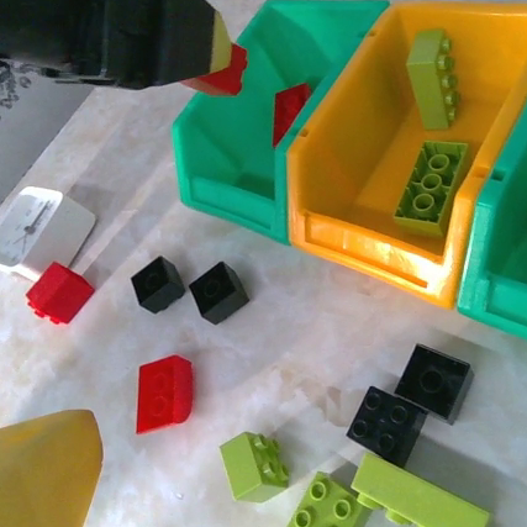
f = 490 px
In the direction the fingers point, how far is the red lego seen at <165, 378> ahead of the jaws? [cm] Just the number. 19.1
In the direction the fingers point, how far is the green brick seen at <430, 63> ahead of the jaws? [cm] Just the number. 26.3
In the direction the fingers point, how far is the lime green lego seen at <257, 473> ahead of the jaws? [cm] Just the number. 11.7
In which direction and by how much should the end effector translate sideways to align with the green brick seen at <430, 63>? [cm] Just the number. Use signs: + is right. 7.4
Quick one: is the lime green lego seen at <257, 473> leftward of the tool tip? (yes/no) Yes
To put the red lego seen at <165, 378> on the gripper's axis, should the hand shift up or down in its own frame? down
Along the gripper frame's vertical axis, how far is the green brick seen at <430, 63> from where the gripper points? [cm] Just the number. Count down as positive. -4.6
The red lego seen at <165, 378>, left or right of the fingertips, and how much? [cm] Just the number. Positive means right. -10.2
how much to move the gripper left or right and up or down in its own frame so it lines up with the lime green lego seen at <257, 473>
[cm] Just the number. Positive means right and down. -3.2, 15.2
